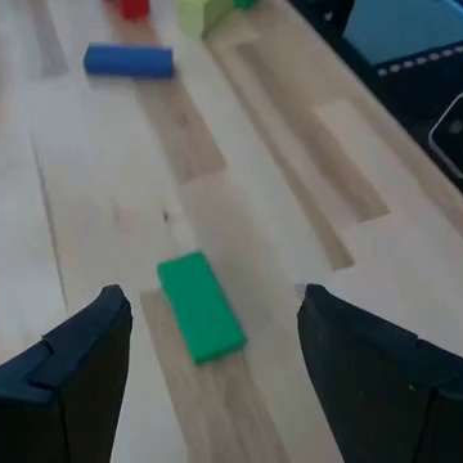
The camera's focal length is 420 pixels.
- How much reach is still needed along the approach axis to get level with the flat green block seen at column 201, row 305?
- 109 mm in the pointing direction.
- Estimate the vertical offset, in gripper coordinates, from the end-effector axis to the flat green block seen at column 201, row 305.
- It's 60 mm down in the gripper's frame.
